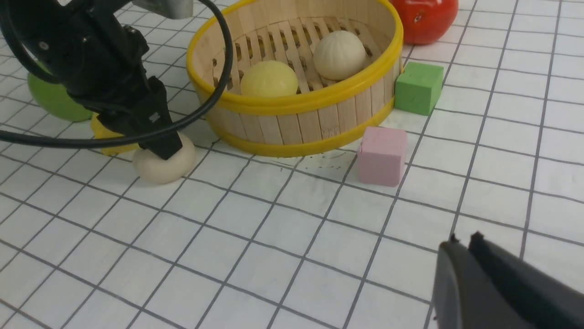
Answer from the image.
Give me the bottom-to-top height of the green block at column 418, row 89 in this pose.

3.3 cm

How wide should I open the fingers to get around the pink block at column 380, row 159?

3.6 cm

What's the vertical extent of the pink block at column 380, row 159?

3.6 cm

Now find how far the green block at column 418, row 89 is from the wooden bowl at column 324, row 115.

9.8 cm

